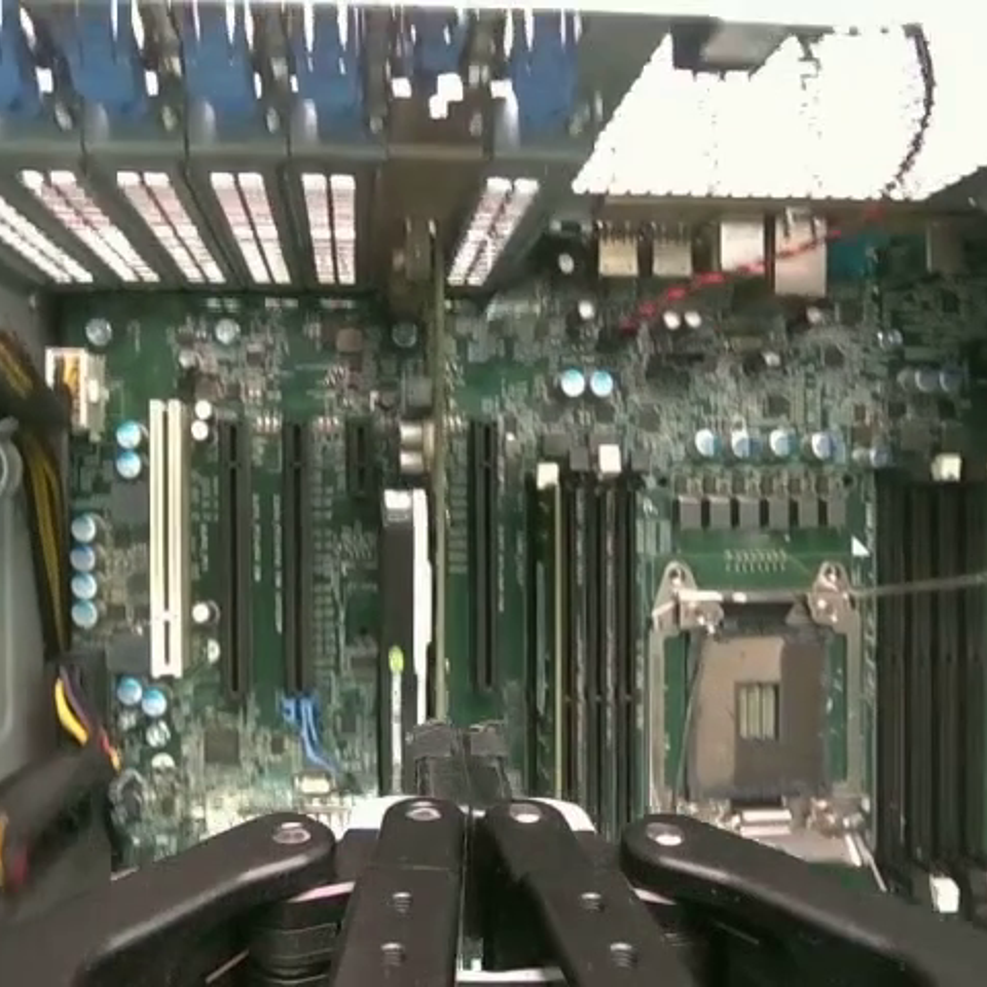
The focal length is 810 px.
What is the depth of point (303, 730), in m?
0.27
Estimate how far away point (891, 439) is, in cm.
28.2
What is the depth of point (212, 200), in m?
0.19
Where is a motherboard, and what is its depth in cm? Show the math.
Pixel: (562, 508)
Opposite edges: (70, 558), (874, 536)
Size in the image = sqrt((874 - 70)^2 + (558 - 536)^2) = 804 px
Actual size: about 27.2 cm
Depth = focal length * actual size / size in the image = 810 * 27.2 / 804 = 27.4 cm
